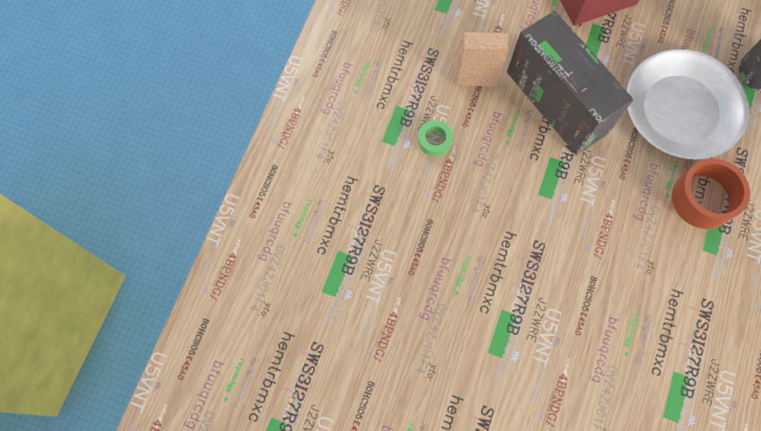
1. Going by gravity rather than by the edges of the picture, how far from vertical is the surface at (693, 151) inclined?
61°
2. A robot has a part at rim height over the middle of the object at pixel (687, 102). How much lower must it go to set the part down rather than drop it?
2.1 centimeters
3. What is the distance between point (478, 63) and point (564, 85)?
13.3 centimeters
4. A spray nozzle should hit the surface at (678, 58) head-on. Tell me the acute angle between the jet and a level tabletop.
56°
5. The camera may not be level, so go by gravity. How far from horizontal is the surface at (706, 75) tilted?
26°
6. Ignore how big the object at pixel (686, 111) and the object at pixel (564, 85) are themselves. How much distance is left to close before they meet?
3.1 centimeters
